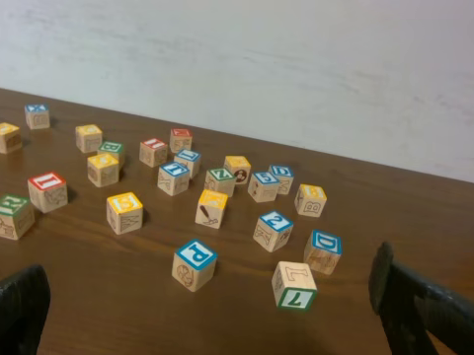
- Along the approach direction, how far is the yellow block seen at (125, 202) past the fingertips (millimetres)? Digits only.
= 229
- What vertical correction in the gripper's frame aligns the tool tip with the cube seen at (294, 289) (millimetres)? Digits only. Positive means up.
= -138
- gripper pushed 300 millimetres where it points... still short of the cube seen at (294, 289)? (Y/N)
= N
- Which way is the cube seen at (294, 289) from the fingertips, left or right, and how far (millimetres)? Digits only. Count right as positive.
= 77
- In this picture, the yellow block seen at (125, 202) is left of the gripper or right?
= left
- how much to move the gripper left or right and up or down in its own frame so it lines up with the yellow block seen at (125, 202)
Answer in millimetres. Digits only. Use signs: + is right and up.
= -89, -98
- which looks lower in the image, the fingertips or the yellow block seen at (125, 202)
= the fingertips
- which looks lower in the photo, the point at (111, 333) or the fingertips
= the point at (111, 333)
